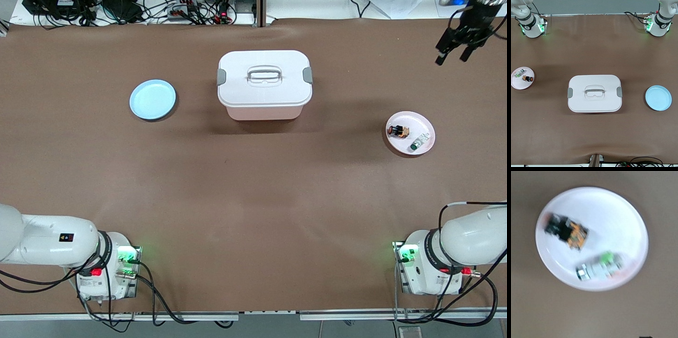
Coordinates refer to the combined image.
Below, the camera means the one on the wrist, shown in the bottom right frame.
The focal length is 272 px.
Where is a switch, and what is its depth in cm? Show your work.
Pixel: (569, 232)
Edges: (548, 220), (584, 241)
Size in pixels = √((584 − 548)² + (241 − 220)²) = 42 px
Actual size ≈ 6.8 cm
Distance = focal length × actual size ÷ size in pixels = 272 × 6.8 ÷ 42 = 44.0 cm
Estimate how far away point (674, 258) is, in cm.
44.9
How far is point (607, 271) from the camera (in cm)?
45.5
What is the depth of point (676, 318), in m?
0.499
